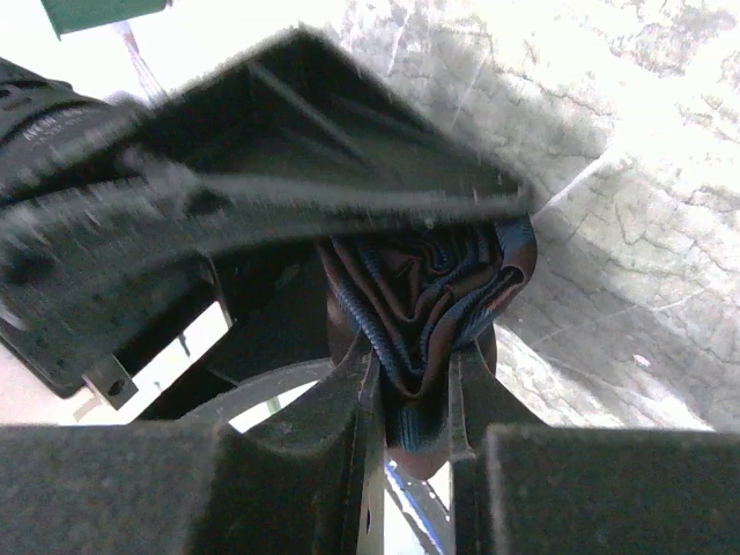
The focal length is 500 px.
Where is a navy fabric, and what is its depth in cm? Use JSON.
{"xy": [424, 283], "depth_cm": 12.8}
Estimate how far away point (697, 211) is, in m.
0.103
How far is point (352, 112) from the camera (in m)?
0.145
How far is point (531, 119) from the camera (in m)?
0.131
